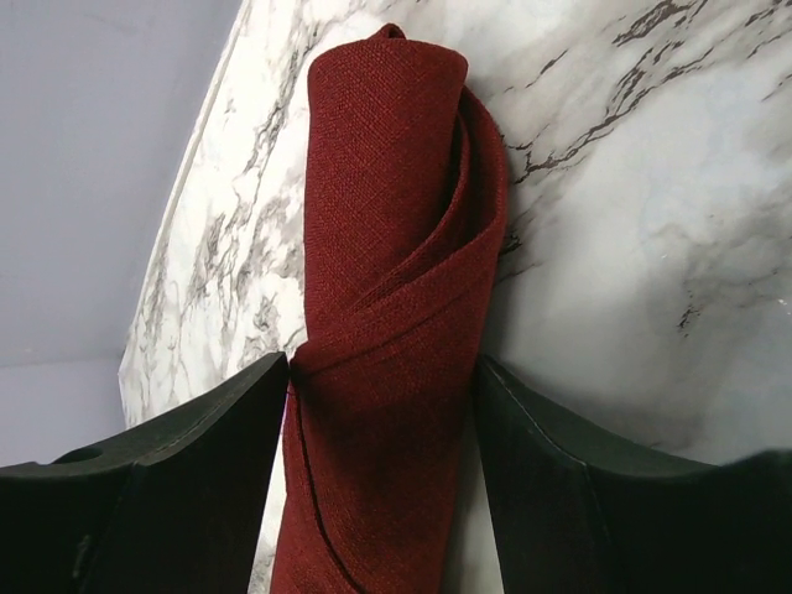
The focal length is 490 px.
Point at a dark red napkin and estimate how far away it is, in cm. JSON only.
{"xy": [405, 182], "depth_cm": 12.5}
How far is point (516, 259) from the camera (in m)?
0.141
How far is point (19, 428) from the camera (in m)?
0.579
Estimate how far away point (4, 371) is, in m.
0.592
